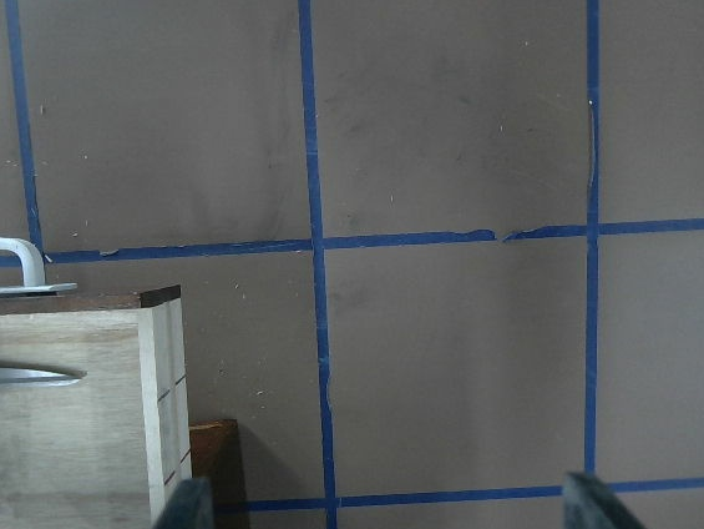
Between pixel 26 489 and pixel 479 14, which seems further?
pixel 479 14

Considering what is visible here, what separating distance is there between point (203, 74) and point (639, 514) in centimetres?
55.3

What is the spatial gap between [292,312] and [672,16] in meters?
0.401

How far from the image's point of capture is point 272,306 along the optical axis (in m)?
0.505

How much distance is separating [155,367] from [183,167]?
21.1 centimetres

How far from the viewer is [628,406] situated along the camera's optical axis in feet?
1.710

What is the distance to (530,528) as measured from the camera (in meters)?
0.532

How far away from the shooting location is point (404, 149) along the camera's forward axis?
0.493 meters

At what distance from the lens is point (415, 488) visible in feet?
1.725

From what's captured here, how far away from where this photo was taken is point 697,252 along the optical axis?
1.663ft

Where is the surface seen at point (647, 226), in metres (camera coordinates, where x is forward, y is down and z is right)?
(0.504, -0.033, 0.254)

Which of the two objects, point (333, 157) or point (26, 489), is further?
point (333, 157)

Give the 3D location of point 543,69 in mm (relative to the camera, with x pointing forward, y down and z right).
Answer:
(488, -162, 159)

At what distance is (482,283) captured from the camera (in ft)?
1.661

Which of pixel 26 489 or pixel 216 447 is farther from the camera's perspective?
pixel 216 447

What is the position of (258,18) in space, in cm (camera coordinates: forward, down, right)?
(47.9, -20.2, -7.7)

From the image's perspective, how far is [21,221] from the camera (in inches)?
19.39

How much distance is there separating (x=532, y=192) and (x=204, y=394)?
33.6cm

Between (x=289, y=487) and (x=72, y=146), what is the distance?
0.354m

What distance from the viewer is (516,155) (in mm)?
495

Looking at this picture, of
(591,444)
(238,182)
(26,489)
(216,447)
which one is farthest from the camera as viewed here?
(591,444)

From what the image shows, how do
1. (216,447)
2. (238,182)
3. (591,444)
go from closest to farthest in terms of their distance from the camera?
(216,447) → (238,182) → (591,444)

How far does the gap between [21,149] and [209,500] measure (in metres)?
0.451
